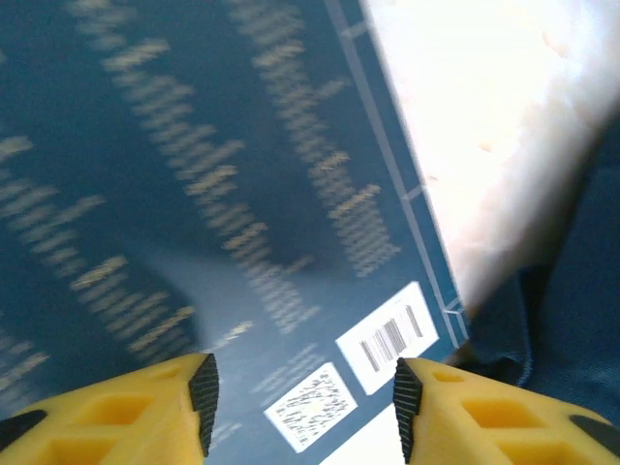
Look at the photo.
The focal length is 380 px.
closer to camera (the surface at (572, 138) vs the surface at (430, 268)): The surface at (430, 268).
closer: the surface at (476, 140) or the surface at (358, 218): The surface at (358, 218).
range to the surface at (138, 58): 79 mm.
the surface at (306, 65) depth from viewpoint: 94 mm.
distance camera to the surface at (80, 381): 91 mm.
